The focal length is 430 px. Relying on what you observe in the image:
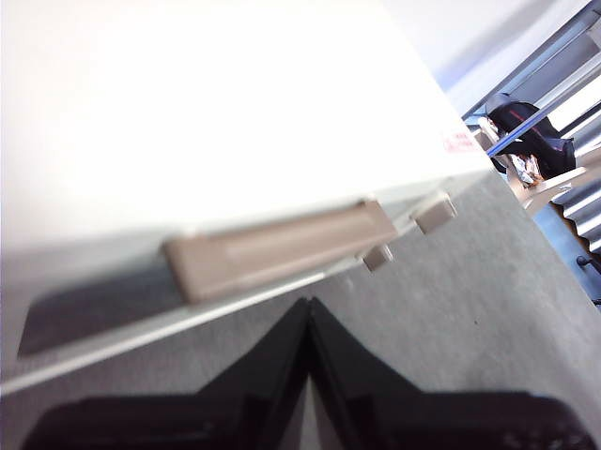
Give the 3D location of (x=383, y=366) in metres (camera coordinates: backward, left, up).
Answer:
(-0.087, -0.015, -0.029)

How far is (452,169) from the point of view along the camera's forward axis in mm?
297

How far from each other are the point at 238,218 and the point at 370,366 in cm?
10.9

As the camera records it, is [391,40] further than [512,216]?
No

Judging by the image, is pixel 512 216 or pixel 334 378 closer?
pixel 334 378

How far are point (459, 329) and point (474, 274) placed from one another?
0.118 metres

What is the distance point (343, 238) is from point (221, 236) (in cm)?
6.8

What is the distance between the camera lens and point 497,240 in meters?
0.724

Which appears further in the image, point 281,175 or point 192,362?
point 192,362

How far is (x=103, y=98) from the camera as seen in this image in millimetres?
168

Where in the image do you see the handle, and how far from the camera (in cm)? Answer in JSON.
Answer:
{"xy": [283, 247], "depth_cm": 19.6}

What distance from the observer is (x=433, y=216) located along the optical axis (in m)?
0.347

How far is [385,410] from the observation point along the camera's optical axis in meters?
0.054

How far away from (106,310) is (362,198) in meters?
0.145

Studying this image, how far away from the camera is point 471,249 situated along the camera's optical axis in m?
0.664

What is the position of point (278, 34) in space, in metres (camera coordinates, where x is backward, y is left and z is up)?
(-0.265, 0.018, 0.119)

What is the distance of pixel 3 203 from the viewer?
0.128 metres

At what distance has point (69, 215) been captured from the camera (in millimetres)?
139
